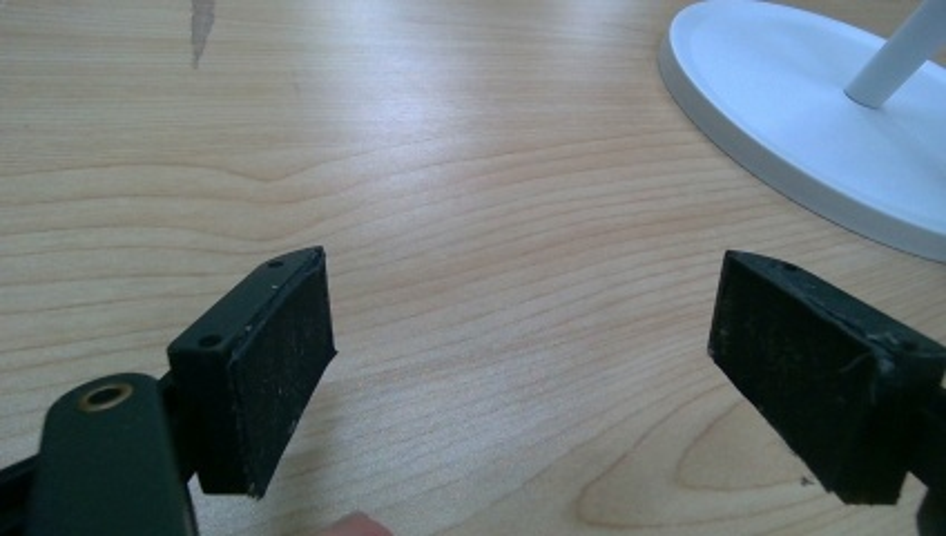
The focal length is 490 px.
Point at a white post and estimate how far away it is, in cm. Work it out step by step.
Position in the image: (918, 39)
Opposite edges: (888, 40), (917, 67)
Apparent size = sqrt((917 - 888)**2 + (67 - 40)**2) = 40 px
True size ~ 1.9 cm
Distance = focal length * true size / apparent size = 490 * 1.9 / 40 = 23.3 cm
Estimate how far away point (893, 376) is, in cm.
6.0
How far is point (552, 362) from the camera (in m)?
0.130
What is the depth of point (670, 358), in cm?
13.7
